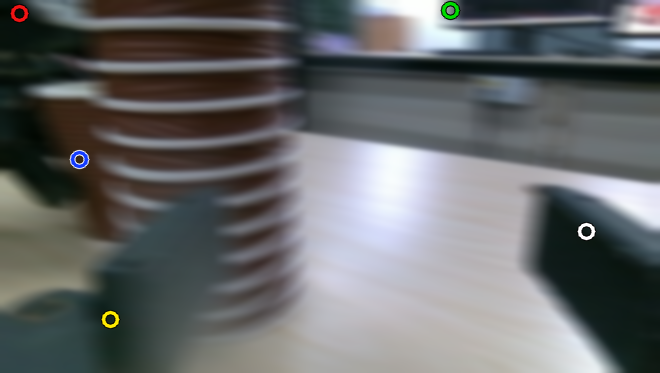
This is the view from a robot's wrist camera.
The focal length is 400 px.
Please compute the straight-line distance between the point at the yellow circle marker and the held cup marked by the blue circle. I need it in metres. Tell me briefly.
Roughly 0.230 m in a straight line.
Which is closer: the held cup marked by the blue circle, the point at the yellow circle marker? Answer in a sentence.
The point at the yellow circle marker is closest.
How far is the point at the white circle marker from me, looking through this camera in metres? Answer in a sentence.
The point at the white circle marker sits about 0.076 m away.
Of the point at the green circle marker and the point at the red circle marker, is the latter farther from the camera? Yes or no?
no
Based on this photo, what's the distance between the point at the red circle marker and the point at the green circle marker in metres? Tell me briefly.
Around 1.735 m.
